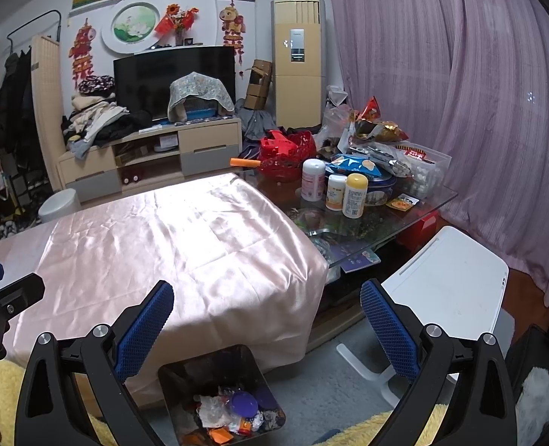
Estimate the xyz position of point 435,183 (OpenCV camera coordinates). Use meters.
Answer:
(0.573, -0.135, 0.674)

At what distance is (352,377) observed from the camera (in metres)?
0.54

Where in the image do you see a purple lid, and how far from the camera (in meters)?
[244, 403], 0.437 meters

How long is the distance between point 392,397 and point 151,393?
24.21 inches

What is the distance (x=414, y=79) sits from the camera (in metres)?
1.24

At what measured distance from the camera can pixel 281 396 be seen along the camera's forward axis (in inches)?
19.83

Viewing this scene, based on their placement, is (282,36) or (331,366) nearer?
(331,366)

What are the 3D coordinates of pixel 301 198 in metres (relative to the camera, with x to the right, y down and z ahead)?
(0.075, -0.069, 0.643)

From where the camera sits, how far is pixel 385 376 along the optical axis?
47.2 centimetres

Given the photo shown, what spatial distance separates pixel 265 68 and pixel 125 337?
2180mm

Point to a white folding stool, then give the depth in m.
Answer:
(451, 283), 0.493 m

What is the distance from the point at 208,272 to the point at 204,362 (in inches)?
8.66

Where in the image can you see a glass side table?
(432, 204)

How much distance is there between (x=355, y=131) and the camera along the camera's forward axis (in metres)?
0.71

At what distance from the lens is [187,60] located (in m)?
1.54

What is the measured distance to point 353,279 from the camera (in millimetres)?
594

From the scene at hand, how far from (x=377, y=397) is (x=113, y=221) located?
0.88 m

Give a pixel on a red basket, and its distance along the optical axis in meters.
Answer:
(285, 155), 0.633 meters

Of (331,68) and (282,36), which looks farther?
(331,68)

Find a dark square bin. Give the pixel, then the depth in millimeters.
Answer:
(190, 378), 451 millimeters

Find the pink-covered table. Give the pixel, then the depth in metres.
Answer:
[175,242], 0.455 metres

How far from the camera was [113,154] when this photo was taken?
129.8 cm

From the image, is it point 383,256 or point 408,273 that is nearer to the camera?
point 408,273
